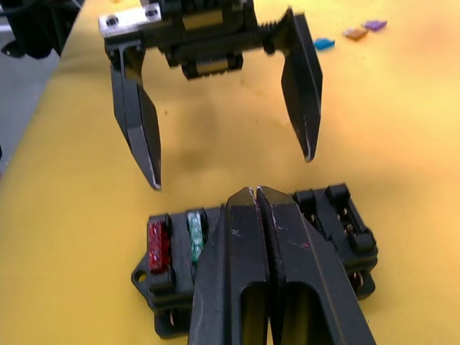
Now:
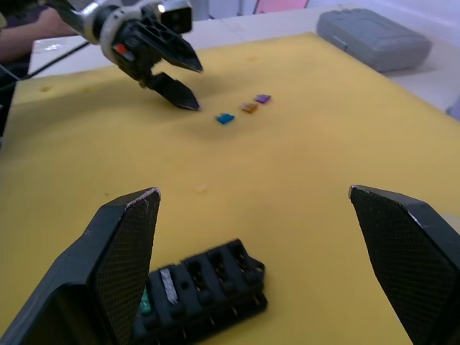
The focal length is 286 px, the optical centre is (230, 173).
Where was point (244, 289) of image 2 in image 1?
[350, 258]
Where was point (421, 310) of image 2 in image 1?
on the gripper
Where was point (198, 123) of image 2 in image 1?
hidden
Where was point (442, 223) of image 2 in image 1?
on the gripper
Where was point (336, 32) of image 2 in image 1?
out of view
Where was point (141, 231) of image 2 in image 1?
on the gripper
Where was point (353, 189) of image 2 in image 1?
on the gripper
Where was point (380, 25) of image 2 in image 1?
out of view
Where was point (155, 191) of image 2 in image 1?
on the gripper
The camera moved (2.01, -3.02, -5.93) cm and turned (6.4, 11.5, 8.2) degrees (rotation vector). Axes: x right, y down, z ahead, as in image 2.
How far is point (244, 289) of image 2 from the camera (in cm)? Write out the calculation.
Match in image 1: (350, 258)
Lens distortion: small
With the camera's turn undone = (350, 258) rotated by (-6.4, -11.5, -8.2) degrees = (303, 273)
Shift in x = 303 - 244 = 59 px
Pixels from centre = 303 - 230 = 73 px
Depth = (focal length × move right - pixels from centre × move ahead) / shift = (286 × 2.01 - 73 × (-5.93)) / 59 = (574.86 - (-432.89)) / 59 = 1007.75 / 59 = 17.1 cm
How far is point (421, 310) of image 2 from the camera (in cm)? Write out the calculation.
Match in image 1: it moves with the camera, so can't triangulate
Depth by eye ≈ 6.7 cm
